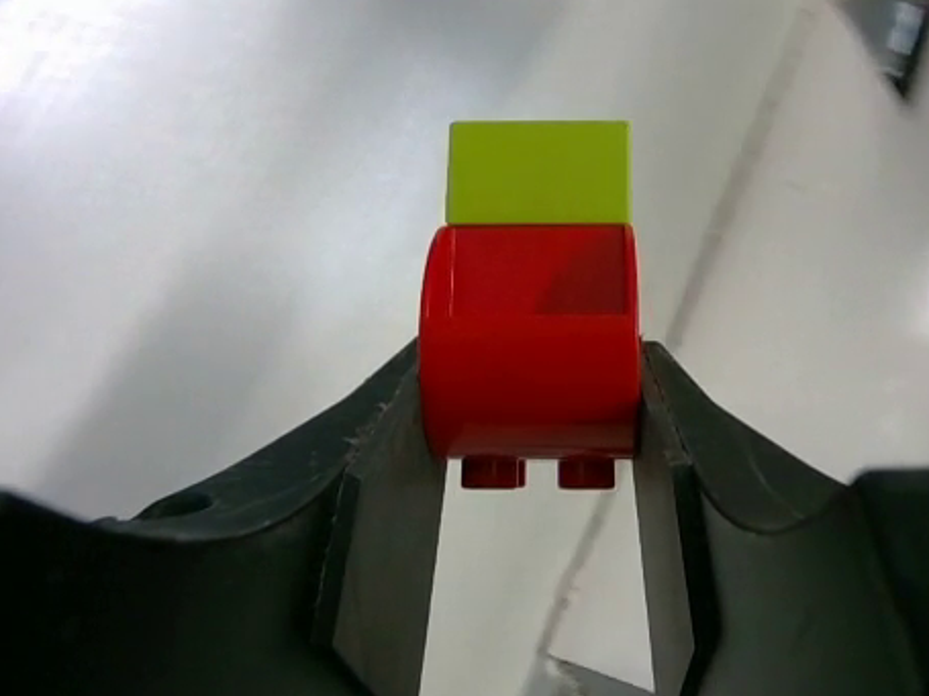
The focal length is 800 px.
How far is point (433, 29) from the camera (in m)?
0.32
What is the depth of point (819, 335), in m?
0.50
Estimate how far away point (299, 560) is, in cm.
6.5
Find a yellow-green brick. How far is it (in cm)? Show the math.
Location: (515, 172)
Edge pixels: (450, 172), (629, 172)
Apparent size = 629 - 450 = 179 px
True size ≈ 3.1 cm
Distance from the camera = focal length × true size / apparent size = 800 × 3.1 / 179 = 13.9 cm
